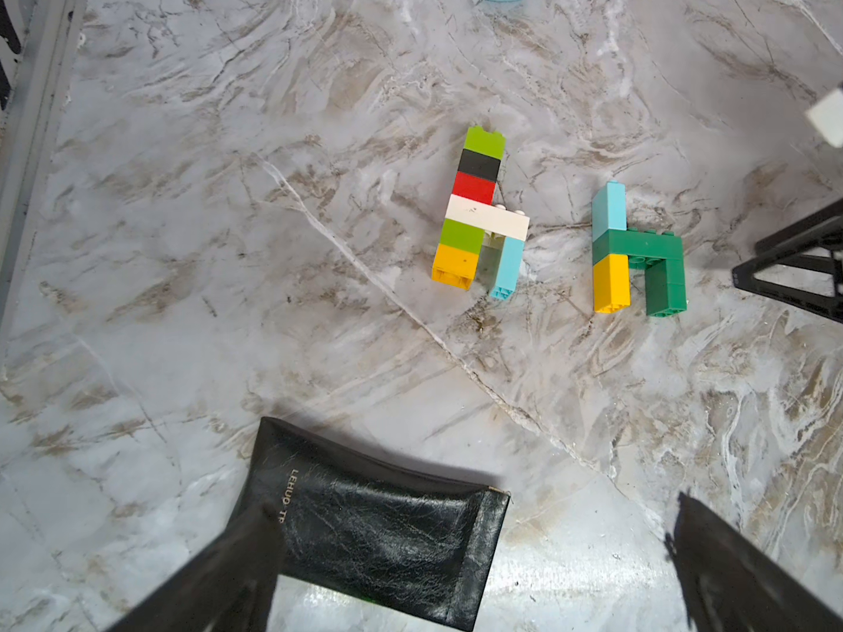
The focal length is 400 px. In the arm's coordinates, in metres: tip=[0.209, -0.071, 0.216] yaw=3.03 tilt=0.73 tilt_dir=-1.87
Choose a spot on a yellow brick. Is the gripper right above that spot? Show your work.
Yellow brick: at (610, 271)
Where the gripper would land: (430, 441)
Gap right in the image ≈ 0.136 m
Gap up in the image ≈ 0.120 m
Image right, in the arm's axes = (cos(yaw), sin(yaw)) = (cos(3.03), sin(3.03)) = (-0.994, 0.111)
Image up, in the arm's axes = (-sin(yaw), cos(yaw)) = (-0.111, -0.994)
Move = gap right × image right + gap up × image up = 0.136 × (-0.994, 0.111) + 0.120 × (-0.111, -0.994) = (-0.149, -0.104) m
New position = tip + move = (0.209, -0.071) + (-0.149, -0.104) = (0.060, -0.175) m
Distance to move = √((-0.149)² + (-0.104)²) = 0.182 m
Lined up (within 0.02 m)? 0.182 ≥ 0.02, so no
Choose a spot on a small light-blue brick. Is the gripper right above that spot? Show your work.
Small light-blue brick: at (610, 198)
Where the gripper would land: (430, 441)
Gap right in the image ≈ 0.145 m
Gap up in the image ≈ 0.182 m
Image right, in the arm's axes = (cos(yaw), sin(yaw)) = (cos(3.03), sin(3.03)) = (-0.994, 0.111)
Image up, in the arm's axes = (-sin(yaw), cos(yaw)) = (-0.111, -0.994)
Move = gap right × image right + gap up × image up = 0.145 × (-0.994, 0.111) + 0.182 × (-0.111, -0.994) = (-0.164, -0.165) m
New position = tip + move = (0.209, -0.071) + (-0.164, -0.165) = (0.045, -0.236) m
Distance to move = √((-0.164)² + (-0.165)²) = 0.233 m
Lined up (within 0.02 m)? 0.233 ≥ 0.02, so no
